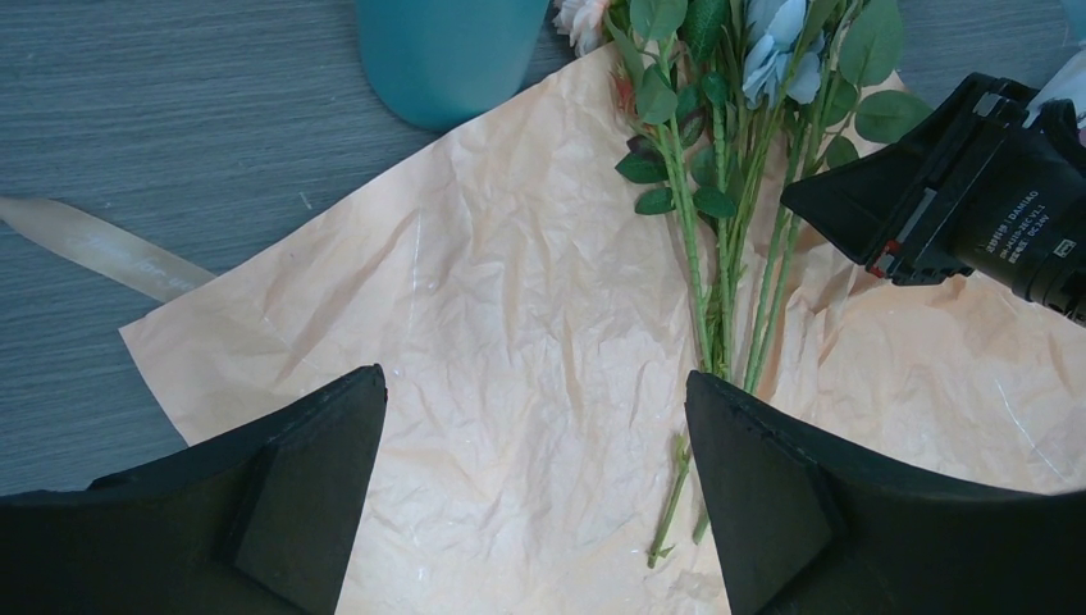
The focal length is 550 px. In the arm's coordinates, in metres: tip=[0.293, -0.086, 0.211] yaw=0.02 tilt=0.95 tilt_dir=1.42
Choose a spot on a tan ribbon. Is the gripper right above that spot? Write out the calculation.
Tan ribbon: pixel (81, 237)
Going straight down, the gripper lands at: (466, 358)
Gap right in the image ≈ -0.203 m
Gap up in the image ≈ 0.065 m
Image right, in the arm's axes = (cos(yaw), sin(yaw)) = (cos(0.02), sin(0.02)) = (1.000, 0.020)
Image up, in the arm's axes = (-sin(yaw), cos(yaw)) = (-0.020, 1.000)
Move = gap right × image right + gap up × image up = -0.203 × (1.000, 0.020) + 0.065 × (-0.020, 1.000) = (-0.204, 0.061) m
New position = tip + move = (0.293, -0.086) + (-0.204, 0.061) = (0.089, -0.025) m
Distance to move = √((-0.204)² + 0.061²) = 0.213 m
Lined up (within 0.02 m)? 0.213 ≥ 0.02, so no
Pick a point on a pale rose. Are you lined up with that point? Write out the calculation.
Pale rose: pixel (578, 26)
Going straight down, the gripper lands at: (466, 358)
Gap right in the image ≈ 0.062 m
Gap up in the image ≈ 0.198 m
Image right, in the arm's axes = (cos(yaw), sin(yaw)) = (cos(0.02), sin(0.02)) = (1.000, 0.020)
Image up, in the arm's axes = (-sin(yaw), cos(yaw)) = (-0.020, 1.000)
Move = gap right × image right + gap up × image up = 0.062 × (1.000, 0.020) + 0.198 × (-0.020, 1.000) = (0.058, 0.199) m
New position = tip + move = (0.293, -0.086) + (0.058, 0.199) = (0.351, 0.113) m
Distance to move = √(0.058² + 0.199²) = 0.207 m
Lined up (within 0.02 m)? 0.207 ≥ 0.02, so no
